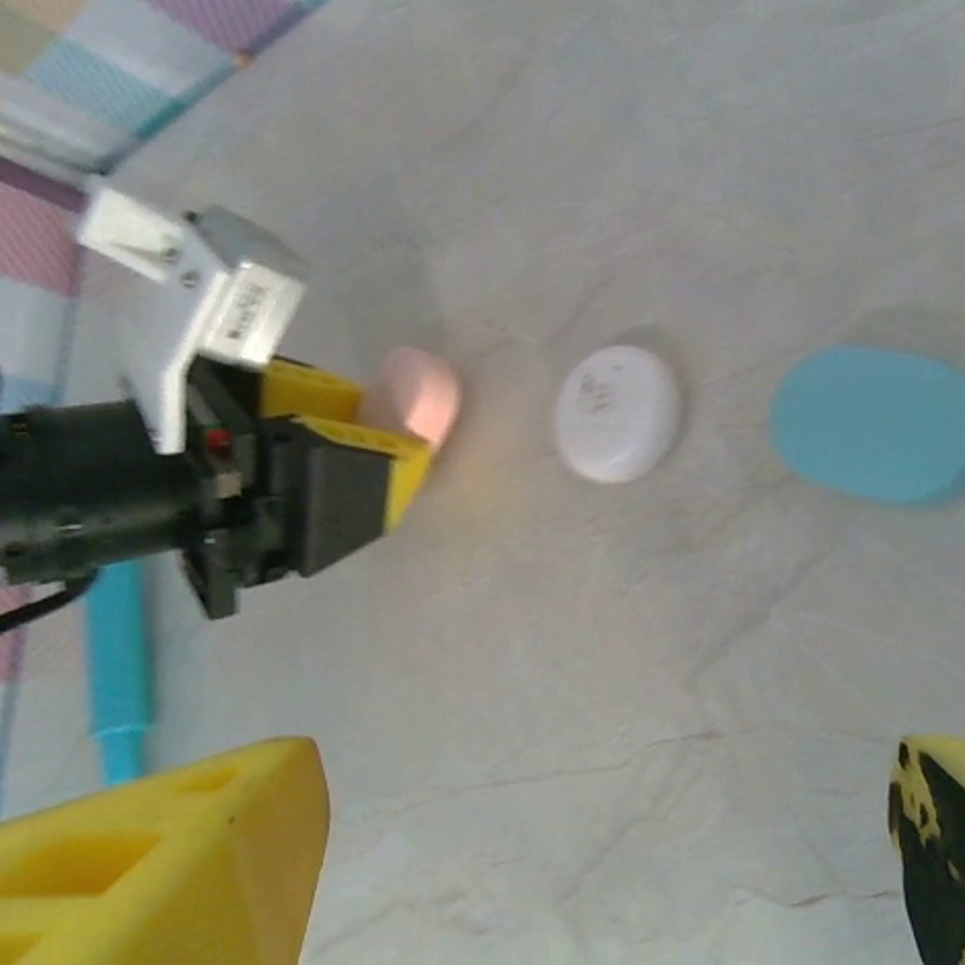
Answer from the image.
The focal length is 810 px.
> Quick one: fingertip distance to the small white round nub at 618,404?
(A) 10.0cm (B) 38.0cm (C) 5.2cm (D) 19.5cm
D
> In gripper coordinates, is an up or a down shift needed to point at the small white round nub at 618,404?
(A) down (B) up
A
